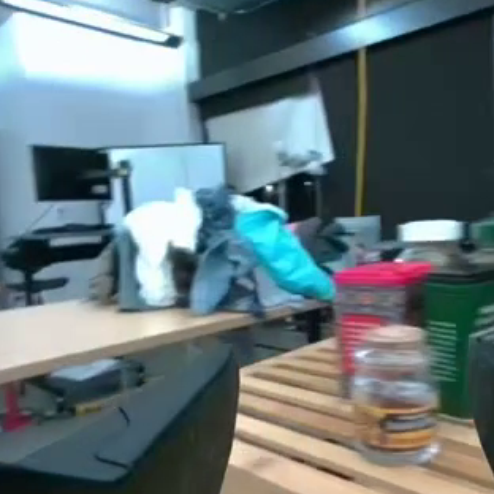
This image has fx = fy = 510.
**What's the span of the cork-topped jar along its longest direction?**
6.5 centimeters

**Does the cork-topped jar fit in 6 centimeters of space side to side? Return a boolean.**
true

